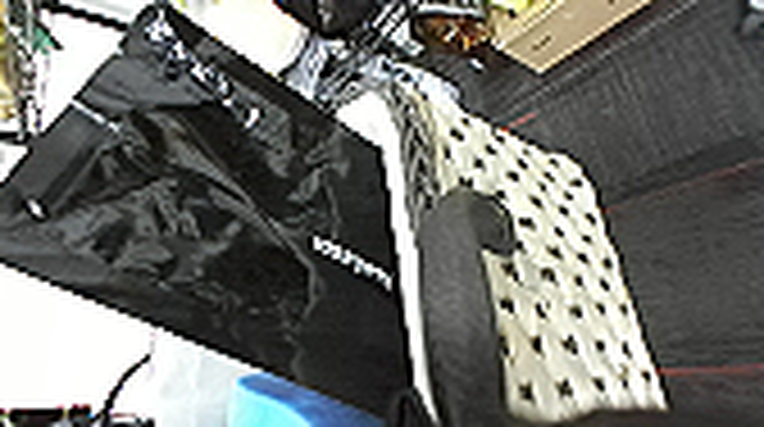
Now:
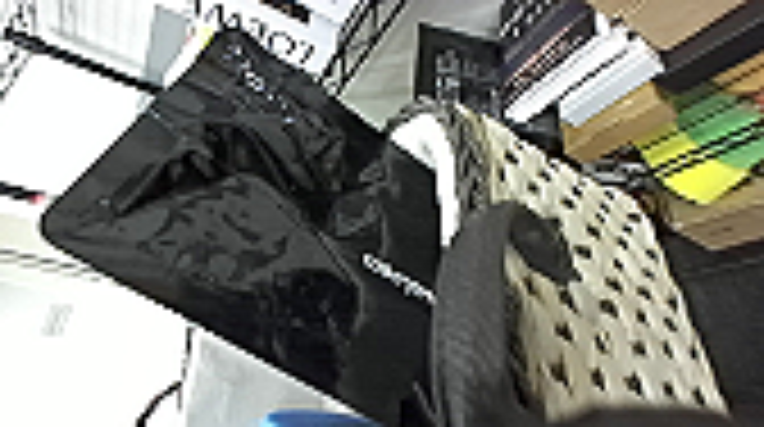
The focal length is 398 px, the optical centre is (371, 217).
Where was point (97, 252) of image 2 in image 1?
moved
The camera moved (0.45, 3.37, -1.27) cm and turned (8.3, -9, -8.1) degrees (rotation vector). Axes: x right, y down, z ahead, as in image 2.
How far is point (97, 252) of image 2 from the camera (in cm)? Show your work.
In image 1: it moved, so can't triangulate
Depth ≈ 16.6 cm
